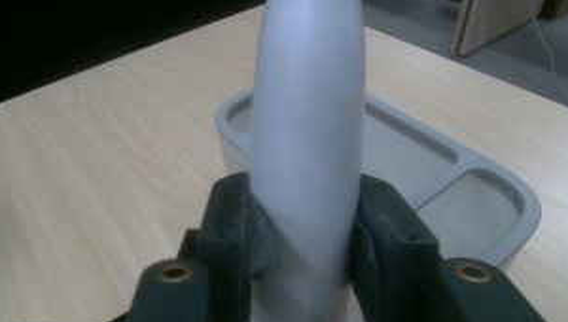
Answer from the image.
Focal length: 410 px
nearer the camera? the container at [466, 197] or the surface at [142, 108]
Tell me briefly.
The container at [466, 197] is nearer.
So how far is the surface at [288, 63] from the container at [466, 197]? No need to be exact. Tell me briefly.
That's roughly 0.14 m.
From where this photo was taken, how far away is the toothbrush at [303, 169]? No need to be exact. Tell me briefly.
It's 0.09 m away.
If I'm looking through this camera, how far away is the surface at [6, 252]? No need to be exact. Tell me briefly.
The camera is 0.29 m from the surface at [6, 252].
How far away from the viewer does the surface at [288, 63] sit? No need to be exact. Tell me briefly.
0.08 m from the camera.
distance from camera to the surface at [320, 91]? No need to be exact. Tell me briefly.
It's roughly 0.08 m from the lens.
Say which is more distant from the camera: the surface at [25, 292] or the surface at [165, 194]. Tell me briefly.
I think the surface at [165, 194].
